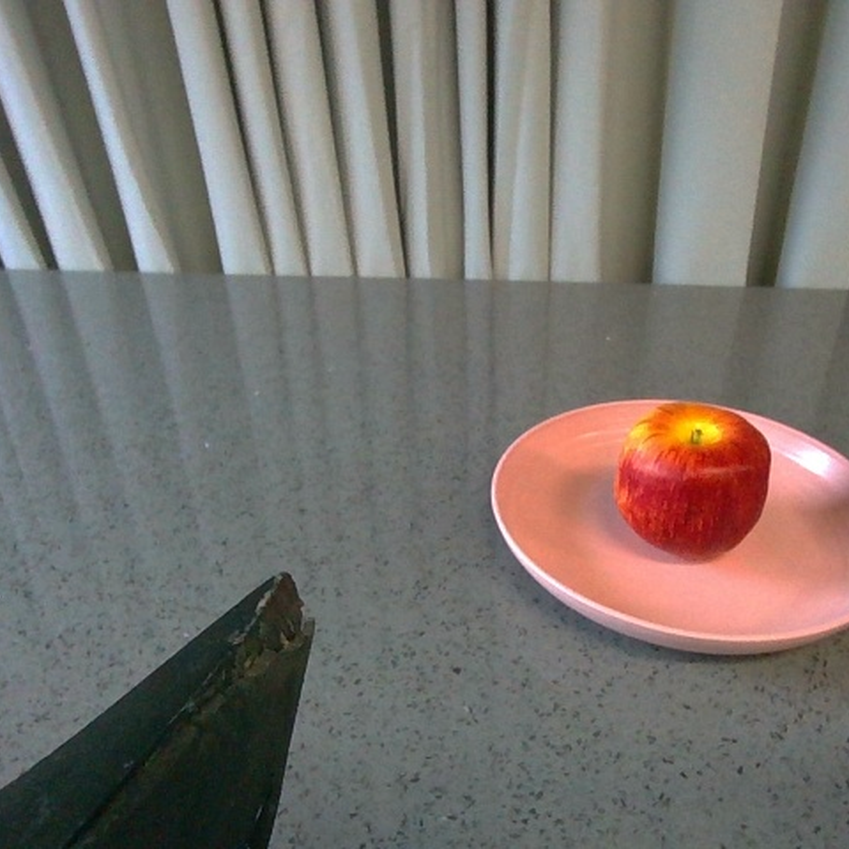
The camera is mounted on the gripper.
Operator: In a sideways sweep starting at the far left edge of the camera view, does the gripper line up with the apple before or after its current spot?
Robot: after
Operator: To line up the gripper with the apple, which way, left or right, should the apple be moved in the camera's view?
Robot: left
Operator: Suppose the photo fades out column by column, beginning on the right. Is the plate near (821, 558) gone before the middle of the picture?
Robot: yes
